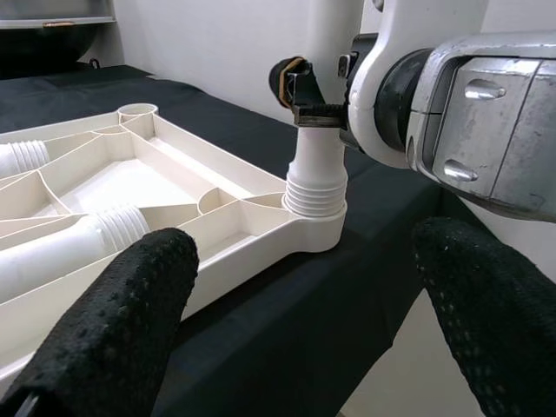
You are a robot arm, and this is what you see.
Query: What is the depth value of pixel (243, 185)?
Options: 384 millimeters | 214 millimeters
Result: 384 millimeters
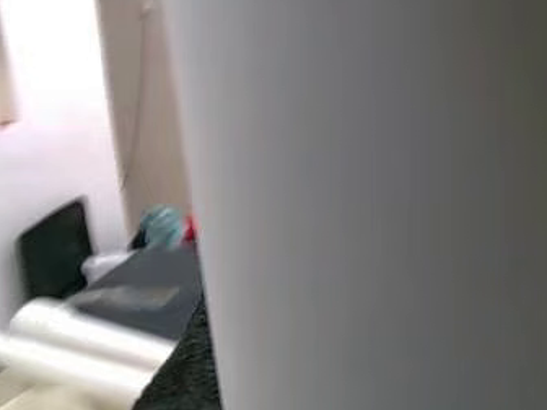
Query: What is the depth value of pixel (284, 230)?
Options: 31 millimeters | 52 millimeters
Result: 52 millimeters
